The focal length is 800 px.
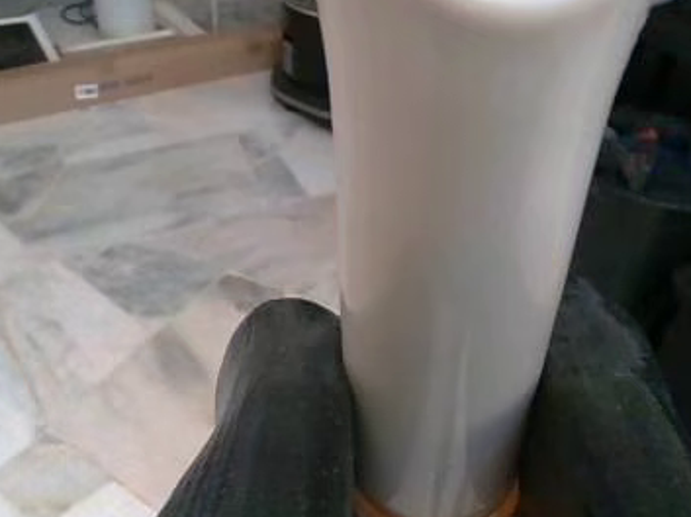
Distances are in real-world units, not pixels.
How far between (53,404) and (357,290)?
108.9cm

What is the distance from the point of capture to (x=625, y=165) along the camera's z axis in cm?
112.6

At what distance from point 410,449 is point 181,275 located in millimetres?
1253

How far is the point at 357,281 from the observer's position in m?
0.074

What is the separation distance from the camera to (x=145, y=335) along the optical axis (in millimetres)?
1186

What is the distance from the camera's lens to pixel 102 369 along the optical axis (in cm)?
113.0

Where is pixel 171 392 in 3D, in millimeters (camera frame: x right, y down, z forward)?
(-238, 185, 1097)

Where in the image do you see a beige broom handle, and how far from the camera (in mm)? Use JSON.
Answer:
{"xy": [468, 222], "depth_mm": 64}

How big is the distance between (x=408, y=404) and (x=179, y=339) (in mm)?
1140

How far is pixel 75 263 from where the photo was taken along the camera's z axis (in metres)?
1.317

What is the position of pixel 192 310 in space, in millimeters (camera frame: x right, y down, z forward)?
(-234, 81, 1239)

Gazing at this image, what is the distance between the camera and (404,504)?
8.6 cm

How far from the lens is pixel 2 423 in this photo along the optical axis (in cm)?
104.2

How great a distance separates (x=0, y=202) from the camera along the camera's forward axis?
4.752ft
